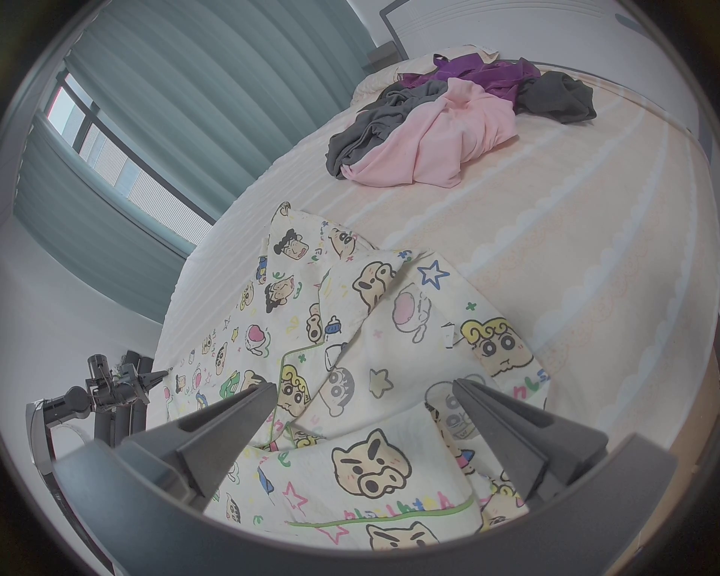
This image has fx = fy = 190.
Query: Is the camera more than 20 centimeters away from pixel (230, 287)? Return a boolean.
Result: true
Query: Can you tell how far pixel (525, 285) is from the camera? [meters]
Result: 0.117 meters
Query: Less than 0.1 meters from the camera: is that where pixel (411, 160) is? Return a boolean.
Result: false
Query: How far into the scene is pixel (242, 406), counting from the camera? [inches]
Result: 2.4 inches
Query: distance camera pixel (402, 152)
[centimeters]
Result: 21.4 centimeters
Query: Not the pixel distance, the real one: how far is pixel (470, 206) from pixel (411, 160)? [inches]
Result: 3.9 inches
